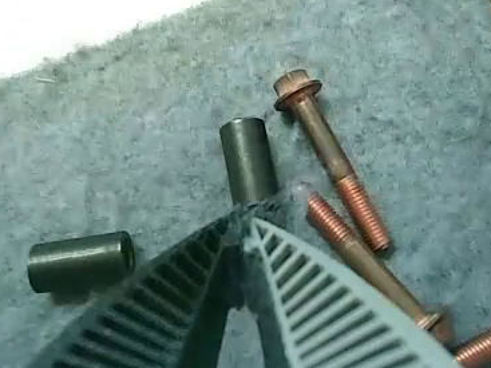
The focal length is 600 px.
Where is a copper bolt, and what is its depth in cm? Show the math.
Position in the image: (323, 217)
Opposite edges: (307, 205), (450, 340)
Size in the image = √((450 − 307)² + (340 − 205)²) = 197 px
Real size ≈ 6.7 cm
Distance from the camera = focal length × real size ÷ size in the image = 600 × 6.7 ÷ 197 = 20.4 cm
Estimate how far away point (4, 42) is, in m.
0.261
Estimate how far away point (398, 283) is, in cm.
20.9
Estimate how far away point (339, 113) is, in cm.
24.2
